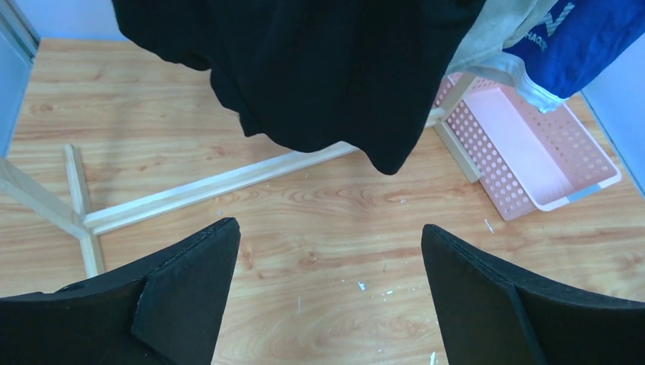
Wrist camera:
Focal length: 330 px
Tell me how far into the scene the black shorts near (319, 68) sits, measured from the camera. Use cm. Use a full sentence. The image puts the black shorts near (319, 68) at a depth of 22.9 centimetres.
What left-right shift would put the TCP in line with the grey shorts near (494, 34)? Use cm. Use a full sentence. The left-right offset of the grey shorts near (494, 34) with respect to the end effector is 13.0 centimetres right.
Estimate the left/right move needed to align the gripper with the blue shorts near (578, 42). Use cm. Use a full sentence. The sideways correction needed to align the end effector with the blue shorts near (578, 42) is 20.9 centimetres right.
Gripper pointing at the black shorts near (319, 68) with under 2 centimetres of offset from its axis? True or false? true
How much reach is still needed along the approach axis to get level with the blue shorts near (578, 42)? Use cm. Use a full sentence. The along-axis distance from the fingertips to the blue shorts near (578, 42) works out to 19.2 centimetres.
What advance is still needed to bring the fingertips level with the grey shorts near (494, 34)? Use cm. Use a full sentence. Projected onto the approach axis, the distance from the fingertips to the grey shorts near (494, 34) comes to 18.0 centimetres.
